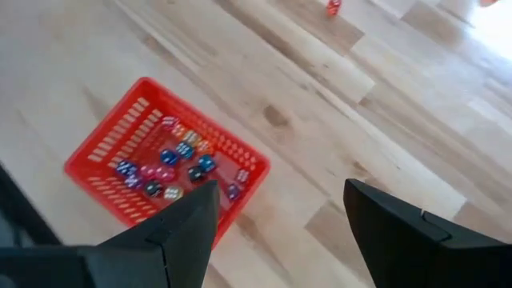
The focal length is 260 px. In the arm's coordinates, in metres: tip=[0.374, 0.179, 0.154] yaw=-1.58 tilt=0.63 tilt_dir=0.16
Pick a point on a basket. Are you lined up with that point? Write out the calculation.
Basket: at (105, 156)
Where the gripper would land, going straight down: (290, 203)
Error right in the image ≈ -0.182 m
Error up in the image ≈ 0.042 m
Image right, in the arm's axes = (cos(yaw), sin(yaw)) = (cos(-1.58), sin(-1.58)) = (-0.009, -1.000)
Image up, in the arm's axes = (-sin(yaw), cos(yaw)) = (1.000, -0.009)
Move = error right × image right + error up × image up = -0.182 × (-0.009, -1.000) + 0.042 × (1.000, -0.009) = (0.044, 0.182) m
Target = tip + move = (0.374, 0.179) + (0.044, 0.182) = (0.418, 0.361) m
Length of the move = √(0.044² + 0.182²) = 0.187 m
Lined up (within 0.02 m)? 0.187 ≥ 0.02, so no
